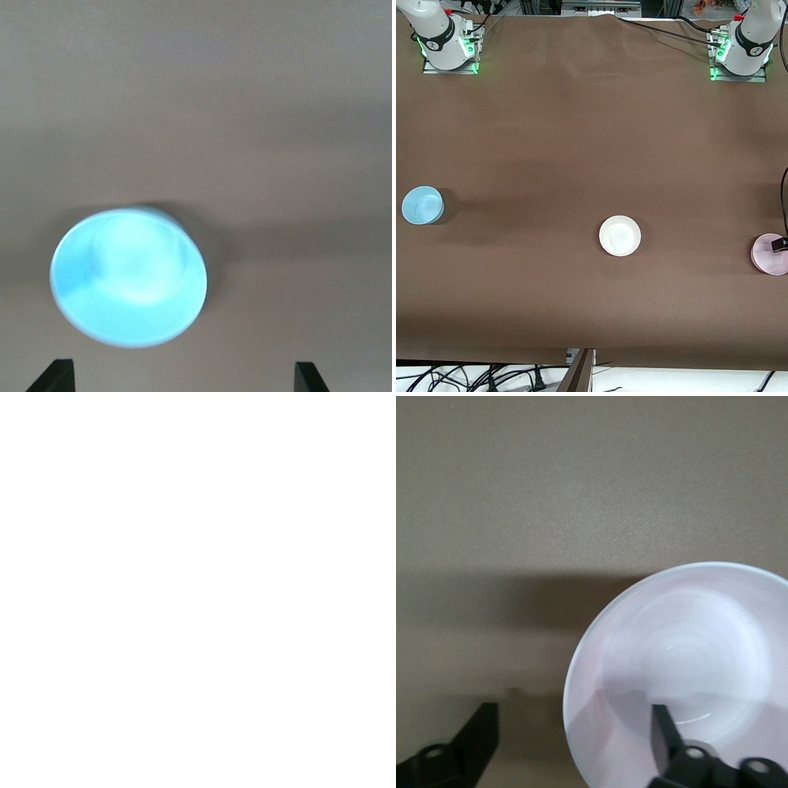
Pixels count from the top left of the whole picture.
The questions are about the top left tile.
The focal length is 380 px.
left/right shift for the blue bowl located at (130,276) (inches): left: 2.4
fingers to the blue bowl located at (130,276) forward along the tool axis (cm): 17.4
